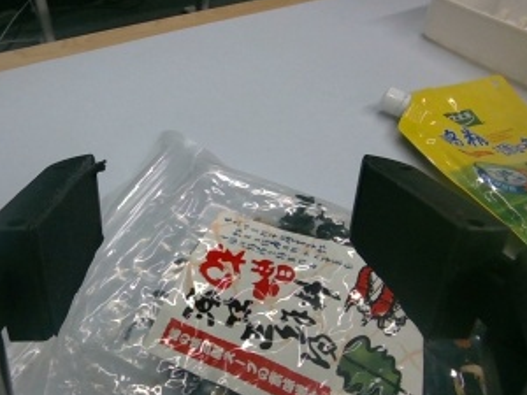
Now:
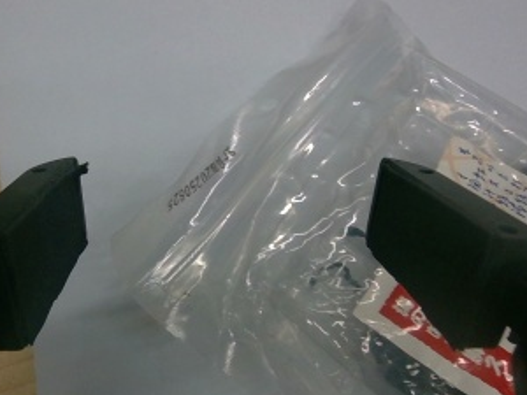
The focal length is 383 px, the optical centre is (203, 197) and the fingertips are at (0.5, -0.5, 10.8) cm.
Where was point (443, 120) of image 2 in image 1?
[215, 202]
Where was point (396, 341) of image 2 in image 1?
[181, 364]
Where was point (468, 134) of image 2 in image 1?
[232, 207]
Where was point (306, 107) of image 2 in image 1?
[122, 210]
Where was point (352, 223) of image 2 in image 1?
[143, 289]
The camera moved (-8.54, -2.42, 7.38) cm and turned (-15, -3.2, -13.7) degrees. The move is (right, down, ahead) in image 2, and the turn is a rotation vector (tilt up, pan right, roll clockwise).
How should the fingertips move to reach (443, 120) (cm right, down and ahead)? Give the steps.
Match in image 1: (215, 202)
Lens distortion: small
Without the rotation = (215, 202) rotated by (15, 3.2, 13.7) degrees = (248, 106)
Disparity in x = 248 - 443 = -195 px
Pixels from centre = 248 - 203 = 45 px
Depth = (focal length * move right - pixels from centre * move ahead) / disparity = (383 * (-8.54) - 45 * 7.38) / (-195) = (-3270.82 - 332.1) / (-195) = -3602.92 / (-195) = 18.5 cm
Right of the camera = (x - centre x) * depth / focal length = (443 - 203) * 18.5 / 383 = 11.6 cm
Down from the camera = (y - centre y) * depth / focal length = (120 - 197) * 18.5 / 383 = -3.7 cm
From the fingertips = (right, down, depth) - fingertips = (11.6, -3.7, 18.5) - (0.5, -0.5, 10.8) = (11.1, -3.2, 7.7) cm
Between the fingers? no
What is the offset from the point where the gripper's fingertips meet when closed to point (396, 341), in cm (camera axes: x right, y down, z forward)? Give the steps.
Match in image 1: (181, 364)
Lens distortion: small
Without the rotation = (181, 364) rotated by (15, 3.2, 13.7) degrees = (179, 249)
Disparity in x = 179 - 396 = -217 px
Pixels from centre = 179 - 203 = -24 px
Depth = (focal length * move right - pixels from centre * move ahead) / disparity = (383 * (-8.54) - (-24) * 7.38) / (-217) = (-3270.82 - (-177.12)) / (-217) = -3093.7 / (-217) = 14.3 cm
Right of the camera = (x - centre x) * depth / focal length = (396 - 203) * 14.3 / 383 = 7.2 cm
Down from the camera = (y - centre y) * depth / focal length = (341 - 197) * 14.3 / 383 = 5.4 cm
From the fingertips = (right, down, depth) - fingertips = (7.2, 5.4, 14.3) - (0.5, -0.5, 10.8) = (6.7, 5.9, 3.5) cm
Between the fingers? no
